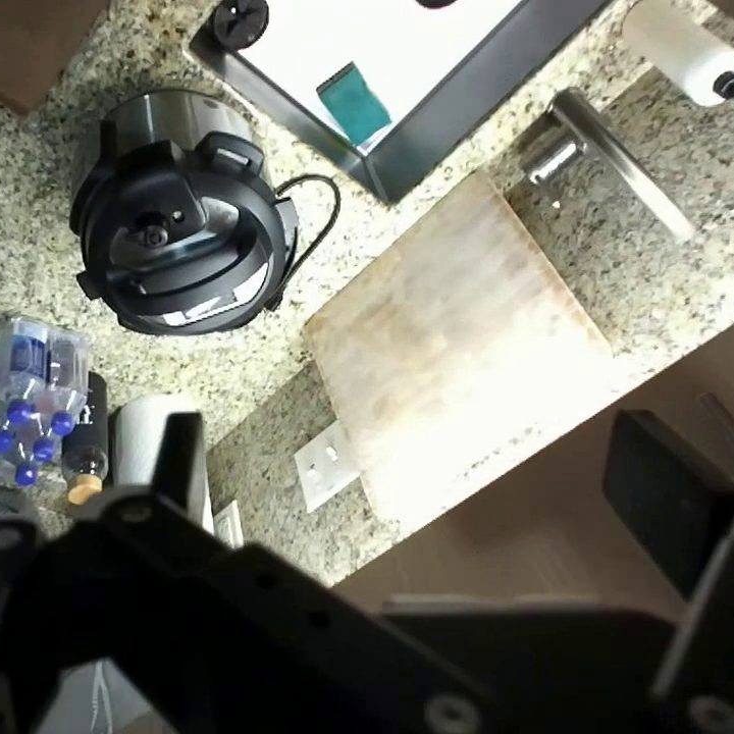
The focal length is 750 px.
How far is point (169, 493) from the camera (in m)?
0.12
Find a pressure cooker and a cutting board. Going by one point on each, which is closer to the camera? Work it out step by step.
Pressure cooker: at (177, 225), depth ≈ 76.5 cm
Cutting board: at (452, 337), depth ≈ 102.2 cm
Compare the depths: 76.5 < 102.2
Answer: pressure cooker
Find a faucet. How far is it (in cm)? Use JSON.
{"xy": [620, 169], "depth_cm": 72.7}
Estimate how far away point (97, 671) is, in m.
1.46
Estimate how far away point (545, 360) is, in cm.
91.1
